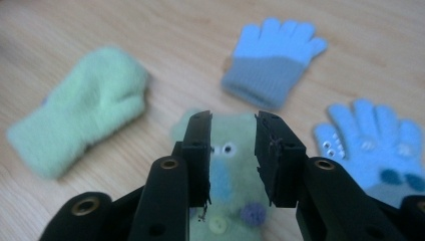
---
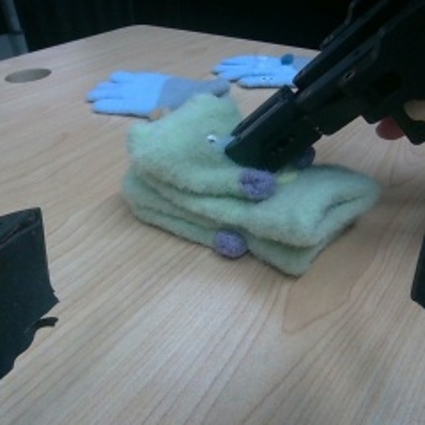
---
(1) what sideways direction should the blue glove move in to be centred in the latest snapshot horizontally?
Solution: right
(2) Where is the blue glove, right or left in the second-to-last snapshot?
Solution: right
